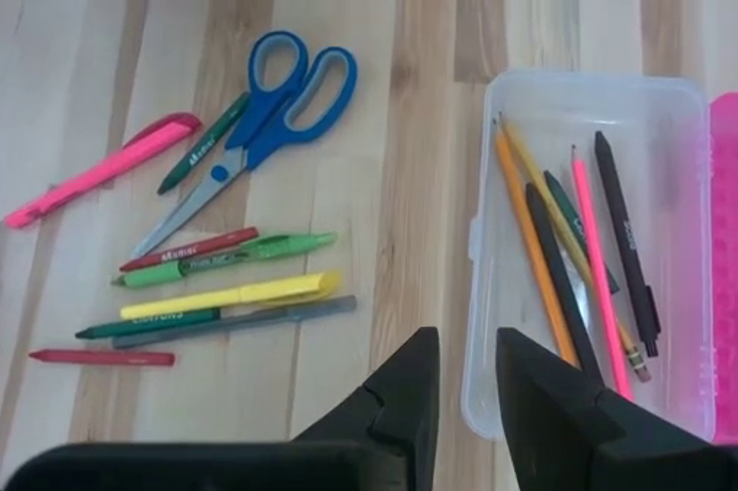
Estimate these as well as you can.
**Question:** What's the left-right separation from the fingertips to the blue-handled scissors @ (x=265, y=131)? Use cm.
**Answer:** 11.4 cm to the left.

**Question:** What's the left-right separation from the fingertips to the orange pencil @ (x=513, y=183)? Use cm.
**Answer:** 4.7 cm to the right.

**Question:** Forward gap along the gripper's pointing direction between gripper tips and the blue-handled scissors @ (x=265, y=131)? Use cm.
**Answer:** About 22.5 cm.

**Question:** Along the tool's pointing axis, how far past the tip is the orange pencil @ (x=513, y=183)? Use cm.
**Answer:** About 20.5 cm.

